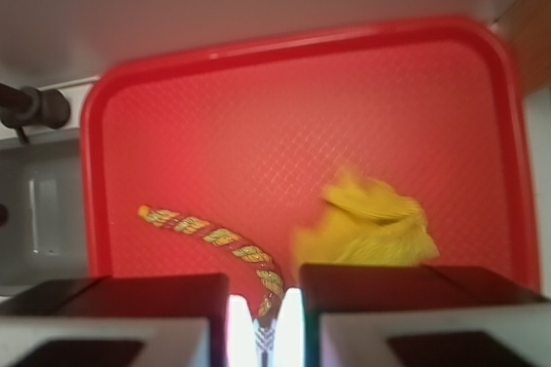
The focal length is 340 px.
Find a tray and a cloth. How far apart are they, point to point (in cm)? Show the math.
Tray: pixel (247, 129), depth ≈ 31.6 cm
Cloth: pixel (370, 227), depth ≈ 29.0 cm
Gap across the image ≈ 13.8 cm
Depth gap = 31.6 - 29.0 = 2.6 cm
Distance = sqrt(gap across the image^2 + depth gap^2) = sqrt(13.8^2 + 2.6^2) = 14.0 cm
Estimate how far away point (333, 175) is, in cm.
30.2
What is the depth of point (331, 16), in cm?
28.1
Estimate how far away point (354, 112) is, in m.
0.301
